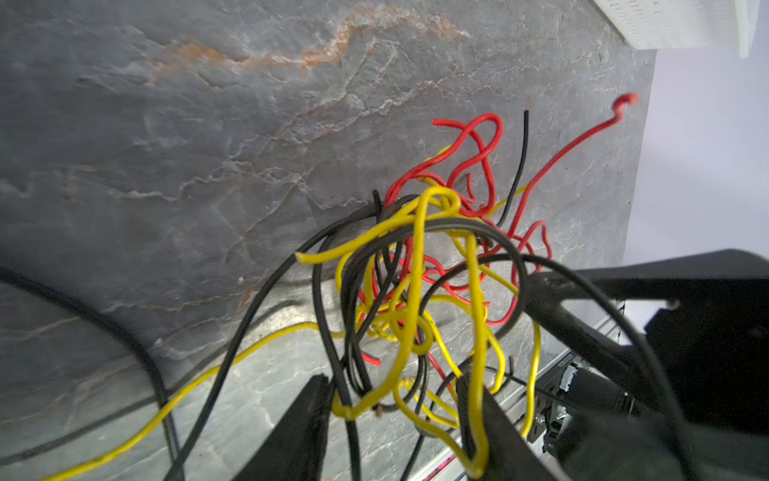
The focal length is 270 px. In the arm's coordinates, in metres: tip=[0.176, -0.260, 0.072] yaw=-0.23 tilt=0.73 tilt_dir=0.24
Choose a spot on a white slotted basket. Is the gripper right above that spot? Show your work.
White slotted basket: pixel (655, 24)
Going straight down, the gripper lands at: (351, 360)
Offset right in the image ≈ 0.362 m
Offset up in the image ≈ 0.229 m
Image right, in the arm's axes = (cos(yaw), sin(yaw)) = (cos(-0.23), sin(-0.23)) = (0.974, -0.228)
Image up, in the arm's axes = (-sin(yaw), cos(yaw)) = (0.228, 0.974)
Move = offset right × image right + offset up × image up = 0.362 × (0.974, -0.228) + 0.229 × (0.228, 0.974) = (0.405, 0.141) m
New position = tip + move = (0.176, -0.260) + (0.405, 0.141) = (0.581, -0.119) m
Distance to move = √(0.405² + 0.141²) = 0.429 m
Lined up (within 0.02 m)? 0.429 ≥ 0.02, so no
